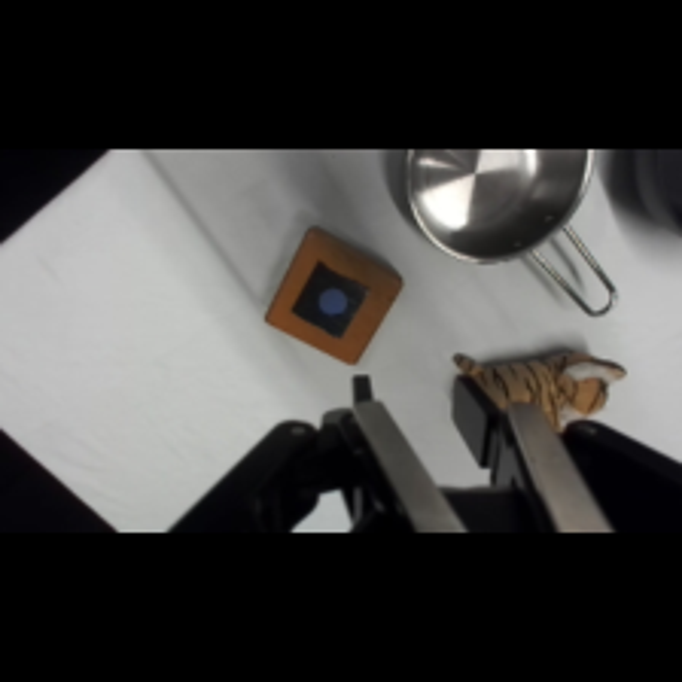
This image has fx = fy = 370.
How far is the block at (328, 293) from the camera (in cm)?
30.7
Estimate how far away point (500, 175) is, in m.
0.306
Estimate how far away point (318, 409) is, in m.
0.382
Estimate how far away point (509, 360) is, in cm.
36.2
